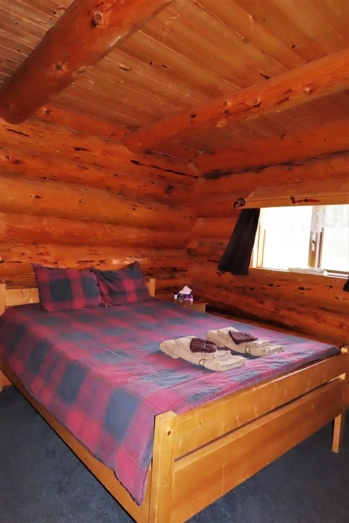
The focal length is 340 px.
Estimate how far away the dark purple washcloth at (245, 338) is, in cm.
215.2
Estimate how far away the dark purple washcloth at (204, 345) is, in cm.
193.5
